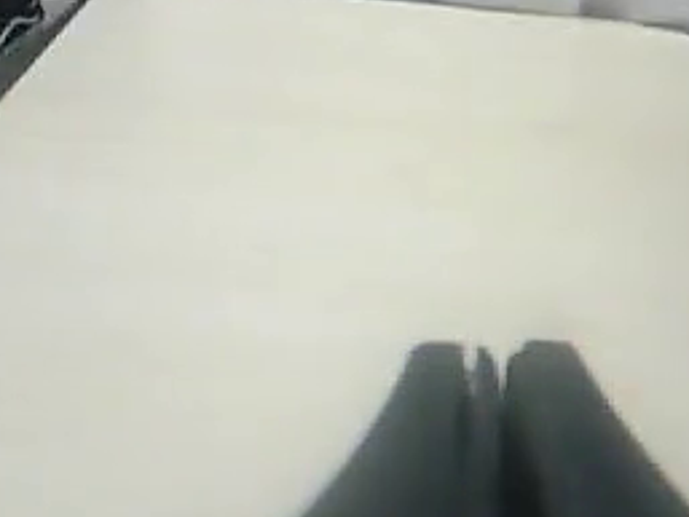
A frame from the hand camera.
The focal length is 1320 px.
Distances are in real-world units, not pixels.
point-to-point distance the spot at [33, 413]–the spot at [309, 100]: 227 millimeters
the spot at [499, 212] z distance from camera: 525 millimeters
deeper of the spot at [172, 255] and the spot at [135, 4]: The spot at [135, 4]
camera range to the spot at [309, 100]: 608 millimeters
